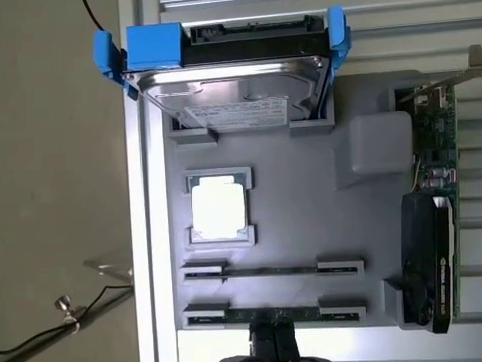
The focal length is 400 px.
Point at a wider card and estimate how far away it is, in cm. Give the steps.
Position in the image: (433, 248)
Opposite edges: (425, 88), (434, 330)
Size in the image = √((434 − 425)² + (330 − 88)²) = 242 px
Actual size ≈ 15.6 cm
Distance = focal length × actual size / size in the image = 400 × 15.6 / 242 = 25.8 cm
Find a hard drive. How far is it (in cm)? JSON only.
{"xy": [232, 87], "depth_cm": 20.4}
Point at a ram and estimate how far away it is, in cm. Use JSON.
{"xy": [308, 312], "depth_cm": 32.1}
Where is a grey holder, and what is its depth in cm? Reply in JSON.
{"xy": [363, 210], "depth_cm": 31.9}
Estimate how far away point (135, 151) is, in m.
0.347
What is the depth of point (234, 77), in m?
0.190
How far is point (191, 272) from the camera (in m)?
0.320
